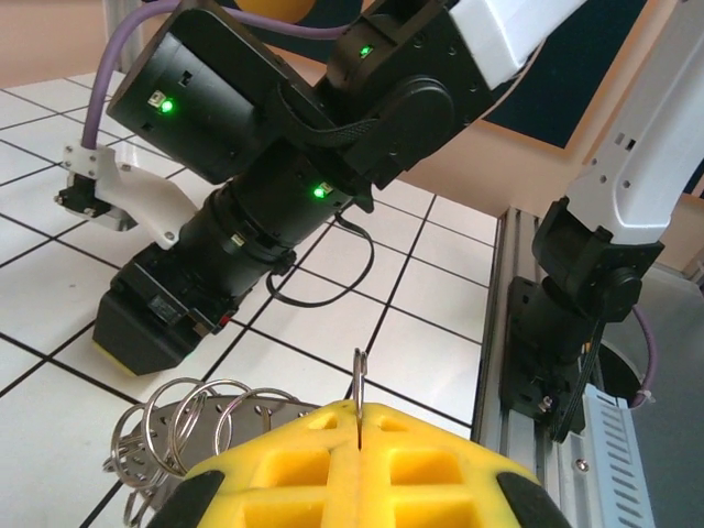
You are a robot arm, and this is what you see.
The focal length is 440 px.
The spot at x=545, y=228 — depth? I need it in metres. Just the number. 0.380
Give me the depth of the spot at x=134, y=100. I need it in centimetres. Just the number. 17.9
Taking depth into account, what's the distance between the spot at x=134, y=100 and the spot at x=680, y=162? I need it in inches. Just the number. 13.3
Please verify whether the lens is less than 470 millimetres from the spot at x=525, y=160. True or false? False.
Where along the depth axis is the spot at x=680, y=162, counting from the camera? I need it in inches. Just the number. 11.6
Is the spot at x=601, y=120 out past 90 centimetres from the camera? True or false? False.
